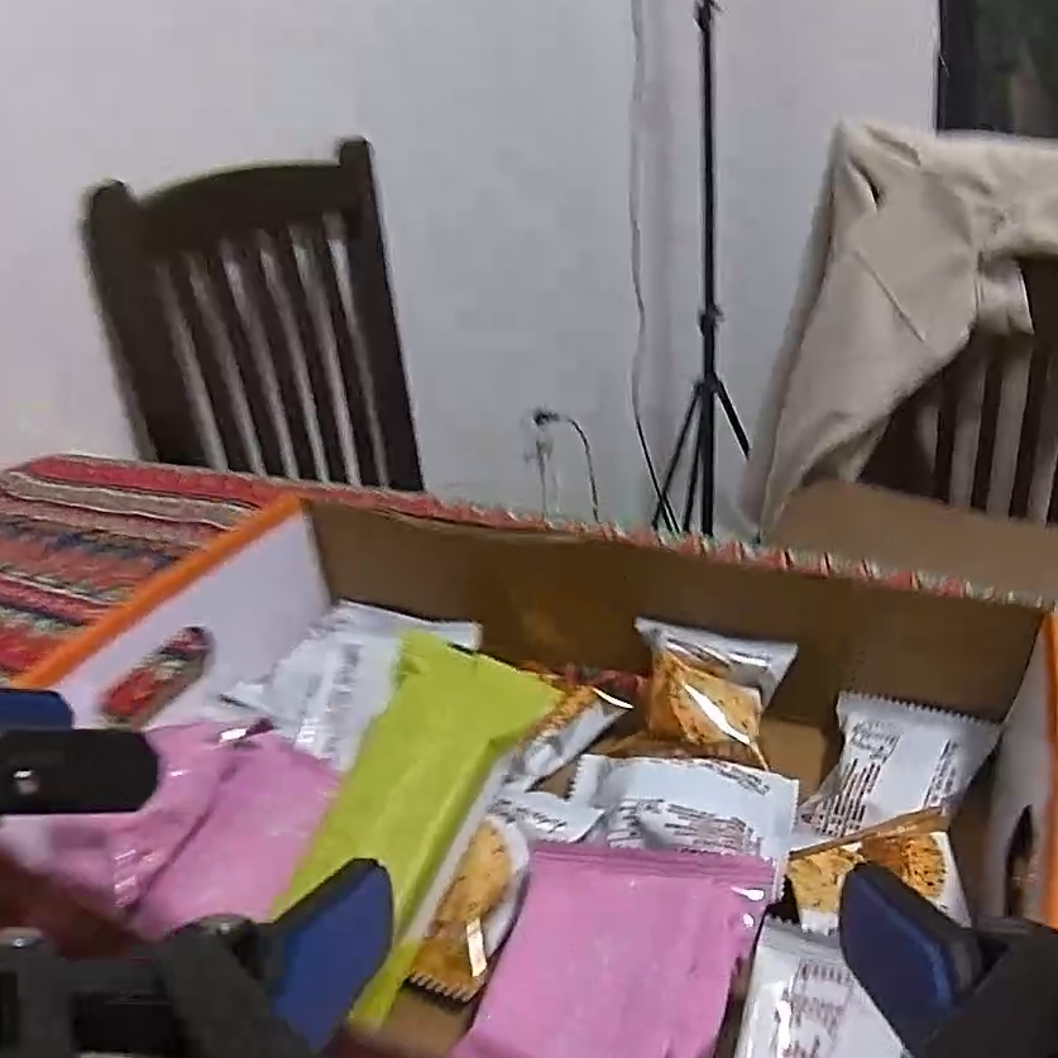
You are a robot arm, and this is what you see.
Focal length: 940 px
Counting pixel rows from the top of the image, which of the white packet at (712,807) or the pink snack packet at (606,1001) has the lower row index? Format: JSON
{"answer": "the white packet"}
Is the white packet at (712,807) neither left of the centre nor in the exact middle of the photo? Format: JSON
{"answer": "yes"}
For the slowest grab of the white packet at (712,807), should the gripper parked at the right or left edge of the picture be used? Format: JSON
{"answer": "left"}
